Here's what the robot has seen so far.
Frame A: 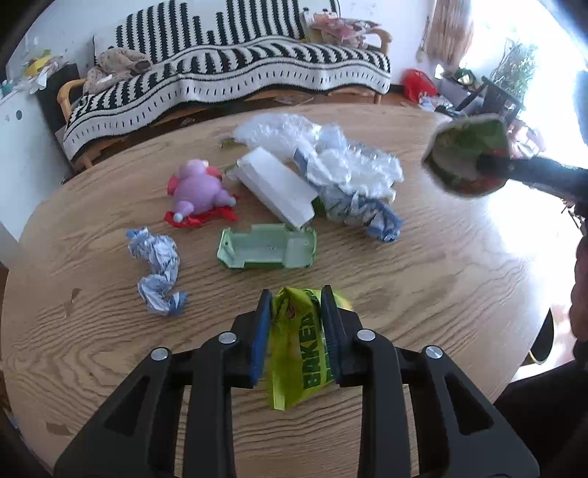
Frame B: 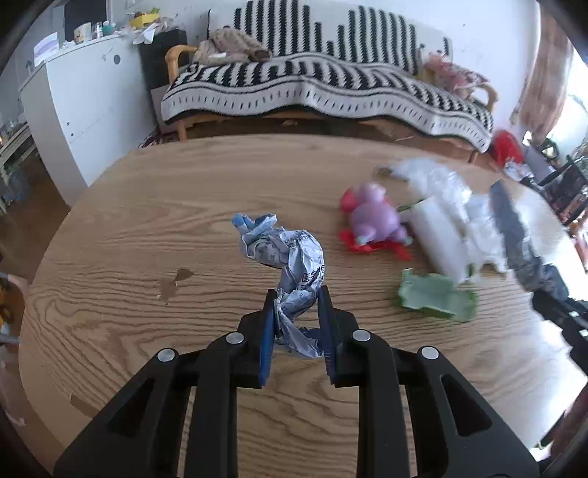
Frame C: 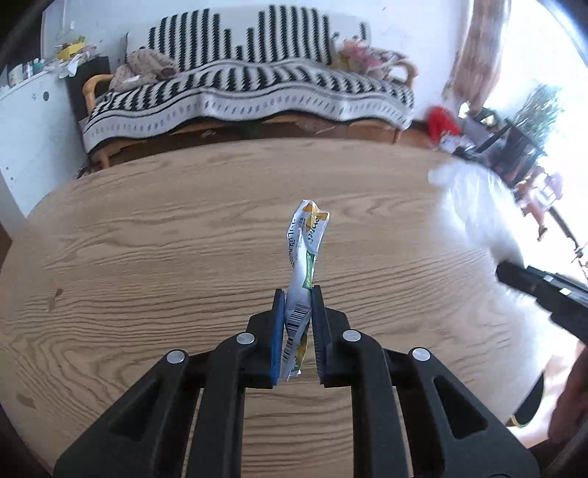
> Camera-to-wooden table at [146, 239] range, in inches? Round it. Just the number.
9
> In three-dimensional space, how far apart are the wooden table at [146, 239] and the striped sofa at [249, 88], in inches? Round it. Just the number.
31
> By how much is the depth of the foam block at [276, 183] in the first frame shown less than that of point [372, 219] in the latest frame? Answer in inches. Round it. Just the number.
3
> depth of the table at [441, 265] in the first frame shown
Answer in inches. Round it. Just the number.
8
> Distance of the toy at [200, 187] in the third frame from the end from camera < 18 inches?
Yes.
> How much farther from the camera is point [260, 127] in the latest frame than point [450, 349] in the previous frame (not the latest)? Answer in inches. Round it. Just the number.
49
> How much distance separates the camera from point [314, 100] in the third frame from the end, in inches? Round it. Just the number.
57
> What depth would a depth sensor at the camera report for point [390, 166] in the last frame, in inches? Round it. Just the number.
14
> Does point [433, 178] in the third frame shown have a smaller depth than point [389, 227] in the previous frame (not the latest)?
No.
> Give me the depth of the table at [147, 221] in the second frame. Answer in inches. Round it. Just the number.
9
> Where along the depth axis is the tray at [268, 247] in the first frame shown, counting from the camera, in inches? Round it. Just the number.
7
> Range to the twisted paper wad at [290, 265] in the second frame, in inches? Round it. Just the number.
5
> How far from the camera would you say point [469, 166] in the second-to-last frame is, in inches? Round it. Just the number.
14
